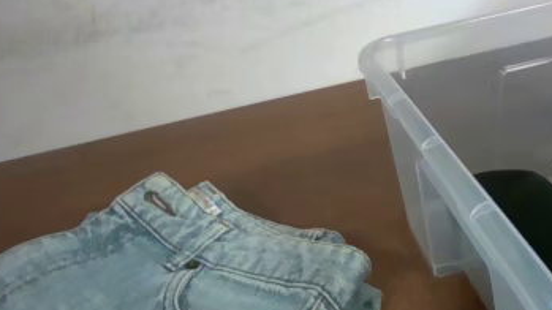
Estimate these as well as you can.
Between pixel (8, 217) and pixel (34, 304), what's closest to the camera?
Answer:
pixel (34, 304)
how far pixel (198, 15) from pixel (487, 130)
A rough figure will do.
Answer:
about 14 inches
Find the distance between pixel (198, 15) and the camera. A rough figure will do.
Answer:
about 23 inches
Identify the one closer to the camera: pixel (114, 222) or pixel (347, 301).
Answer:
pixel (347, 301)
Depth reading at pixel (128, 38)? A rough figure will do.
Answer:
about 24 inches
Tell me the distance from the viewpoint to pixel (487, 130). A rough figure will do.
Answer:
about 14 inches
